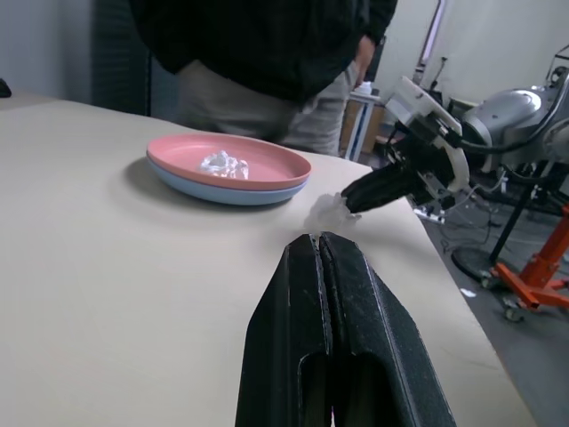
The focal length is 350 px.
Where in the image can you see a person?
(268,61)

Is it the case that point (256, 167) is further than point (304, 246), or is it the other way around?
point (256, 167)

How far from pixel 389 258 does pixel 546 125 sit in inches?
6.98

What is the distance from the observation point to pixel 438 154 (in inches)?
11.53

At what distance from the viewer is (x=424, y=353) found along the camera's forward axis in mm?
62

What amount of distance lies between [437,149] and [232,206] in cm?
20.4

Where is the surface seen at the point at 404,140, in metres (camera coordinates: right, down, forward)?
(0.105, -0.065, 0.307)

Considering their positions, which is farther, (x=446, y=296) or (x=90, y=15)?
(x=90, y=15)

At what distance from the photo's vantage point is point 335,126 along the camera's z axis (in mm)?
834

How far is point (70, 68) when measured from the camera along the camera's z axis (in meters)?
0.920

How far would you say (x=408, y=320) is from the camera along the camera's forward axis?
0.066 metres

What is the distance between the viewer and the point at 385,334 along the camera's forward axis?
61mm

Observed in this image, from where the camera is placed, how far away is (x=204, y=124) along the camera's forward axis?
813 mm

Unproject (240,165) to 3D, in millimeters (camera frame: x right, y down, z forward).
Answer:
(-57, -62, 439)

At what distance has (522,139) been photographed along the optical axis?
0.307m

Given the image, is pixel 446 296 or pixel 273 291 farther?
pixel 446 296

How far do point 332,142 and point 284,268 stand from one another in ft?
2.622

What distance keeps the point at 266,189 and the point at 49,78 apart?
2.663 ft
